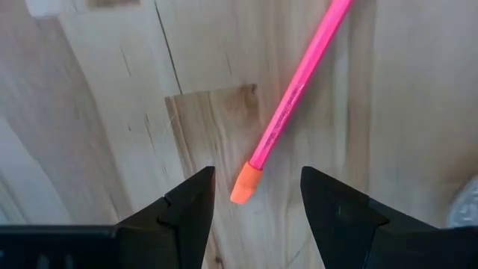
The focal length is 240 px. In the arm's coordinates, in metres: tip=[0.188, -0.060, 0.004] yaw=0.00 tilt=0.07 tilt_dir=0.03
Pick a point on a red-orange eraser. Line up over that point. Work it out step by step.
Red-orange eraser: pixel (249, 175)
Where the gripper would land: (257, 160)
Gap right in the image ≈ -0.003 m
Gap up in the image ≈ -0.010 m
Image right, in the arm's axes = (cos(yaw), sin(yaw)) = (cos(0.00), sin(0.00)) = (1.000, 0.000)
Image up, in the arm's axes = (-sin(yaw), cos(yaw)) = (0.000, 1.000)
Move = gap right · image right + gap up · image up = -0.003 · (1.000, 0.000) + (-0.010) · (0.000, 1.000) = (-0.003, -0.010) m
Goal = tip + move = (0.188, -0.060) + (-0.003, -0.010) = (0.185, -0.070) m
Length of the move = √((-0.003)² + (-0.010)²) = 0.010 m
Lined up to begin with (within 0.02 m)? 0.010 < 0.02, so yes
